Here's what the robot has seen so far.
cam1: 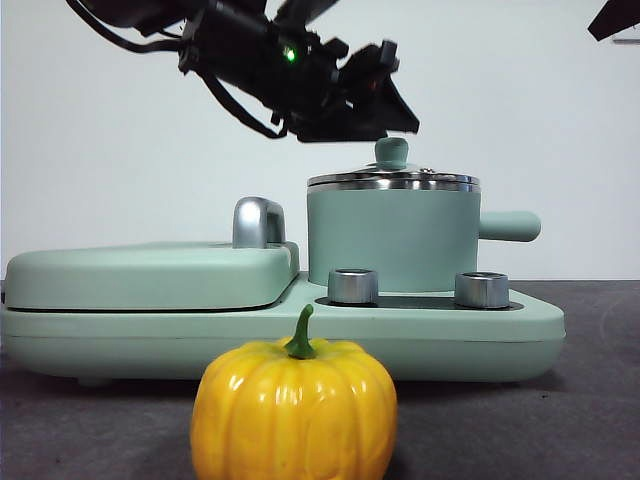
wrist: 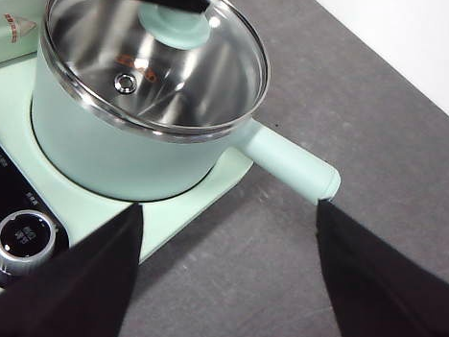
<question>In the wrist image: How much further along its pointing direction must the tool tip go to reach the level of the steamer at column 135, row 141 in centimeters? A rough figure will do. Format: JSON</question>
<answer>{"result_cm": 13}</answer>
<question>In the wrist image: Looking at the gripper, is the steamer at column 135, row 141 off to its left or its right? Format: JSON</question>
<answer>{"result": "left"}</answer>
